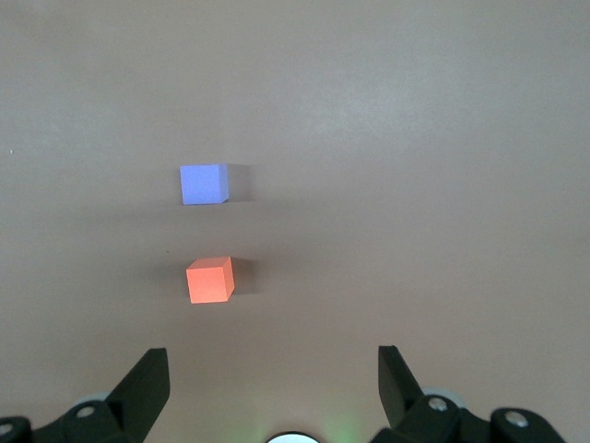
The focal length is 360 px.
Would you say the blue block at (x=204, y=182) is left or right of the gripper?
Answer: left
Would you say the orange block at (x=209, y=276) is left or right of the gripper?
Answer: left
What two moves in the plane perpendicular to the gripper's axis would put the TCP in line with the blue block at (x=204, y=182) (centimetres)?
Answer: left: 13.0 and up: 7.7
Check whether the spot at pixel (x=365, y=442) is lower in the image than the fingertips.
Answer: yes
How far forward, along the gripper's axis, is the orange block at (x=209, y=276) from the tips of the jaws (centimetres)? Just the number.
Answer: 42.1
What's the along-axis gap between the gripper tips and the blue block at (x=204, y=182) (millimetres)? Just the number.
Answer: 405
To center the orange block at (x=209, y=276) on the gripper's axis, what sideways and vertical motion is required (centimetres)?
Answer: left: 13.0 and down: 7.8
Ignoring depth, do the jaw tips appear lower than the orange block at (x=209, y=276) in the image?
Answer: yes
